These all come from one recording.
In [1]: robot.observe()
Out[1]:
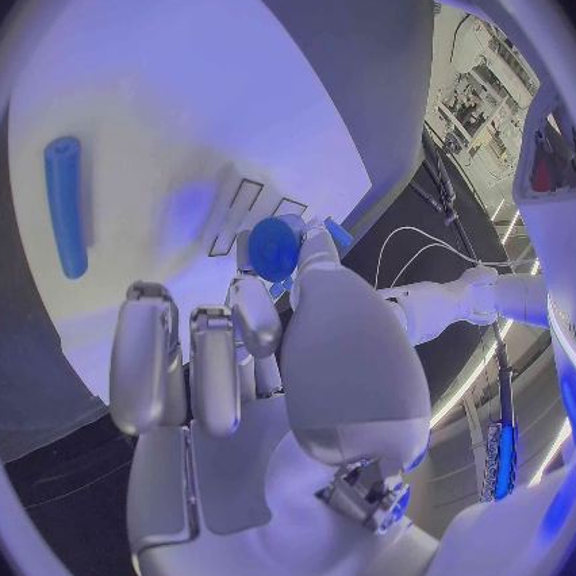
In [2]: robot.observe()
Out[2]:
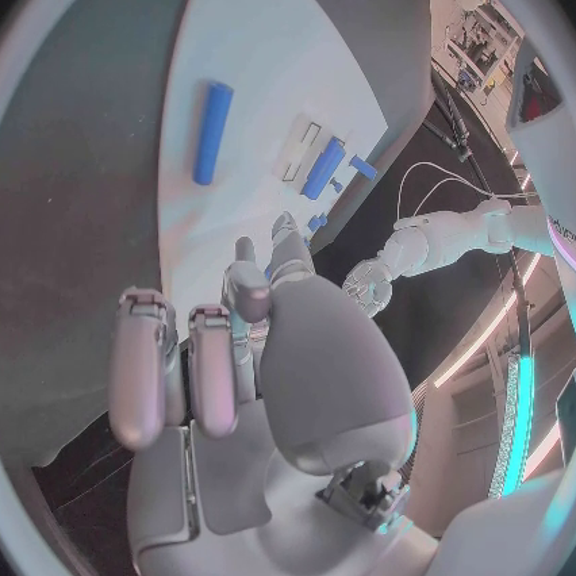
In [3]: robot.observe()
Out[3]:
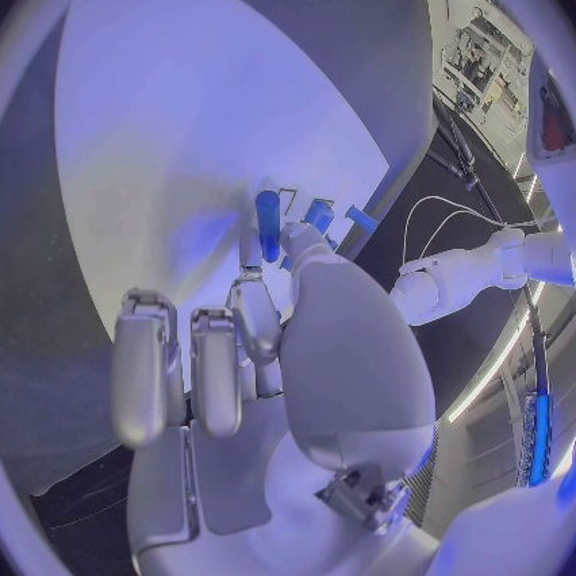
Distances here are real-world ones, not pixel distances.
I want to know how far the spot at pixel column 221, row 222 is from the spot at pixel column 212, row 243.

~1.5 cm

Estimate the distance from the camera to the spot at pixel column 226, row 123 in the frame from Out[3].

~7.0 cm

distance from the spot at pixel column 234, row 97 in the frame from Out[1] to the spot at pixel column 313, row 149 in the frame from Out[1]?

~7.8 cm

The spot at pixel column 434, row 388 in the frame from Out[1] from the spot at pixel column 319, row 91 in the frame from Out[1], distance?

~129.7 cm

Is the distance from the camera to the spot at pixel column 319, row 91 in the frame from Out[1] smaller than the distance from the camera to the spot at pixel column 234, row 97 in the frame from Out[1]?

nope

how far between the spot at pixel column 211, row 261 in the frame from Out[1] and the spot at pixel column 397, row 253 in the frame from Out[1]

~72.5 cm

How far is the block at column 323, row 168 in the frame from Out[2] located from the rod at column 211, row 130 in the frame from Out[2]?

~13.0 cm

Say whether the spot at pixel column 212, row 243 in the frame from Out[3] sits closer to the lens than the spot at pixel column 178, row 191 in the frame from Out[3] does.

nope

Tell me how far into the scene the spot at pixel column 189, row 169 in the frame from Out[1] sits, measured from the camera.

~8.0 cm

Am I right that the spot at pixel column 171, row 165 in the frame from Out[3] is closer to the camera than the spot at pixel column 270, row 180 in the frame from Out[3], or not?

yep

